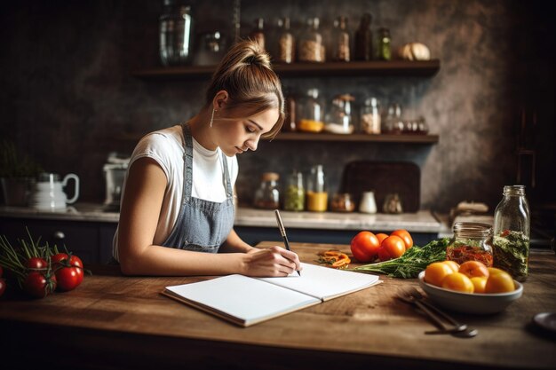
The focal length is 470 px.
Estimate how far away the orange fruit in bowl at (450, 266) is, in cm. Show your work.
Edge pixels: (446, 260), (458, 271)
Real size ≈ 4.5 cm
Size in pixels = √((458 - 446)² + (271 - 260)²) = 16 px
Distance = focal length × real size / size in pixels = 470 × 4.5 / 16 = 132.2 cm
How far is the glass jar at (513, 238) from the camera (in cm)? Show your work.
Edge pixels: (520, 184), (516, 279)
Real size ≈ 30.1 cm
Size in pixels = √((520 - 516)² + (279 - 184)²) = 95 px
Distance = focal length × real size / size in pixels = 470 × 30.1 / 95 = 148.9 cm
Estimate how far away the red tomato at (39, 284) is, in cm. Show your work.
Edge pixels: (23, 284), (56, 284)
Real size ≈ 8.3 cm
Size in pixels = 56 - 23 = 33 px
Distance = focal length × real size / size in pixels = 470 × 8.3 / 33 = 118.2 cm
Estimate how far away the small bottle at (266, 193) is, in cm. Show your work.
Edge pixels: (266, 172), (266, 209)
Real size ≈ 27.0 cm
Size in pixels = 209 - 172 = 37 px
Distance = focal length × real size / size in pixels = 470 × 27.0 / 37 = 343.0 cm
